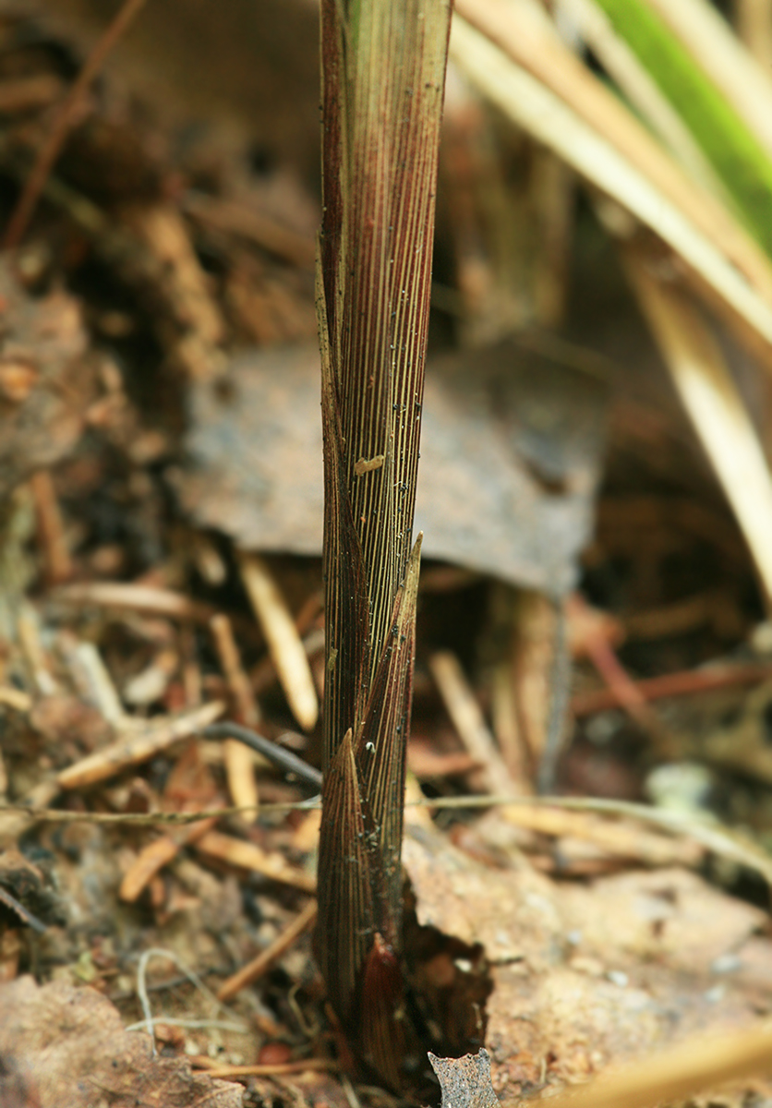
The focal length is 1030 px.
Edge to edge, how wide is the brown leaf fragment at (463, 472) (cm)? 3.2 centimeters
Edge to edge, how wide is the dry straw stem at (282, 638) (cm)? 0.2 centimeters
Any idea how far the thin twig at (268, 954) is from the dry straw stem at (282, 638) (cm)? 2.3 centimeters
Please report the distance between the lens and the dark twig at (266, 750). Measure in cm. 6.8 centimeters
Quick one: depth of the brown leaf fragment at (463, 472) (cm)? 8.7 centimeters
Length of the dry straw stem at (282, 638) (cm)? 1.4 centimeters
